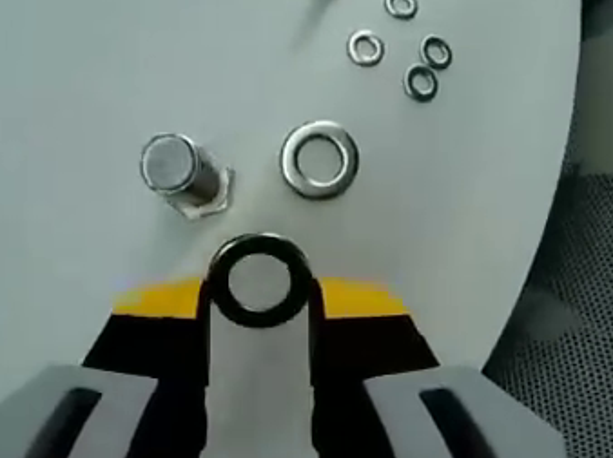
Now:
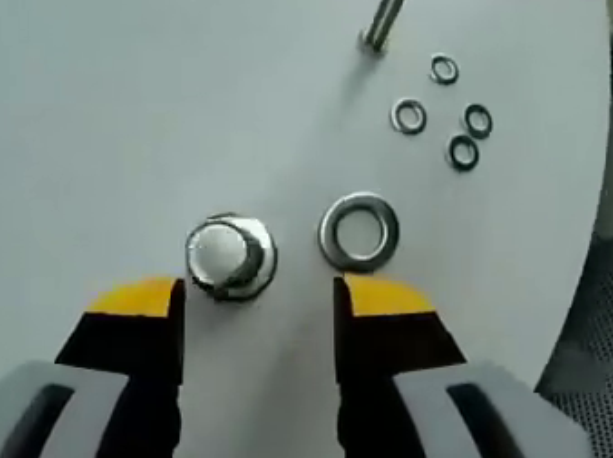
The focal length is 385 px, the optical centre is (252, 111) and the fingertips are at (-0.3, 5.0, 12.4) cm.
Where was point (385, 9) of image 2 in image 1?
out of view
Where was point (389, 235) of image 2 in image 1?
[349, 162]
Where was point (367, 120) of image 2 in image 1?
[323, 54]
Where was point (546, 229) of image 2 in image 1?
[510, 161]
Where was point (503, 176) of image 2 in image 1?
[464, 107]
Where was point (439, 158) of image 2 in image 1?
[397, 88]
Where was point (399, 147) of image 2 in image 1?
[356, 79]
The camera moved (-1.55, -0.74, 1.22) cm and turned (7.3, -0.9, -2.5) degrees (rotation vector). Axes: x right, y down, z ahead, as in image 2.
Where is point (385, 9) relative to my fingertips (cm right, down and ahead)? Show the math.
Same point in image 1: out of view, so can't triangulate
Depth by eye ≈ 16.6 cm
Right of the camera ≈ 6.1 cm
Down from the camera ≈ -4.7 cm
From the fingertips = (right, down, depth) - fingertips = (6.1, -4.7, 16.6) - (-0.3, 5.0, 12.4) = (6.4, -9.7, 4.2) cm
Between the fingers? no
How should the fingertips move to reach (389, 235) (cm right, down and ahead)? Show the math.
Same point in image 1: (349, 162)
Lens distortion: too large to triangulate
Depth by eye ≈ 15.8 cm
Right of the camera ≈ 6.1 cm
Down from the camera ≈ 5.5 cm
From the fingertips = (right, down, depth) - fingertips = (6.1, 5.5, 15.8) - (-0.3, 5.0, 12.4) = (6.4, 0.5, 3.4) cm
Between the fingers? no
